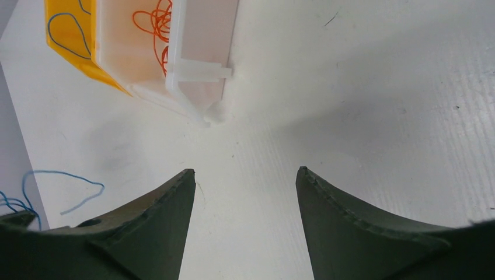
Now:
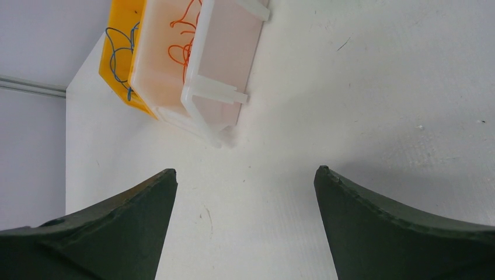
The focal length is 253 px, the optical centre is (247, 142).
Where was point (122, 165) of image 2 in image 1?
[95, 139]
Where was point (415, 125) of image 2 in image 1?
[398, 107]
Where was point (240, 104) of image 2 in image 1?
[224, 78]
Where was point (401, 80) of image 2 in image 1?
[389, 62]
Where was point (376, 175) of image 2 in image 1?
[361, 152]
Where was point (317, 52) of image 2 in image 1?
[304, 26]
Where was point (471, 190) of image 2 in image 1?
[440, 164]
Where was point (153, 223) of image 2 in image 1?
on the gripper
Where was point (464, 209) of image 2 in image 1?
[433, 180]
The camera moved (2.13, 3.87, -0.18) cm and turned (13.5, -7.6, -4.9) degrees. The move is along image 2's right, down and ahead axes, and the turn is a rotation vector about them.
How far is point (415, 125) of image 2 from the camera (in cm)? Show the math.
In image 1: (398, 107)
Lens distortion: small
With the camera's turn undone = (398, 107) rotated by (-13.5, 7.6, 4.9) degrees = (448, 182)
Shift in y = 182 - 125 = 57 px
Pixels from centre = 182 - 142 = 40 px
Depth = (focal length × move down - pixels from centre × move ahead) / shift = (253 × 3.87 - 40 × (-0.18)) / 57 = (979.11 - (-7.2)) / 57 = 986.31 / 57 = 17.3 cm
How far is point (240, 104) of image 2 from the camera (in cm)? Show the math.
In image 1: (224, 78)
Lens distortion: small
With the camera's turn undone = (224, 78) rotated by (-13.5, 7.6, 4.9) degrees = (261, 139)
Shift in y = 139 - 104 = 35 px
Pixels from centre = 139 - 142 = -3 px
Depth = (focal length × move down - pixels from centre × move ahead) / shift = (253 × 3.87 - (-3) × (-0.18)) / 35 = (979.11 - 0.54) / 35 = 978.57 / 35 = 28.0 cm
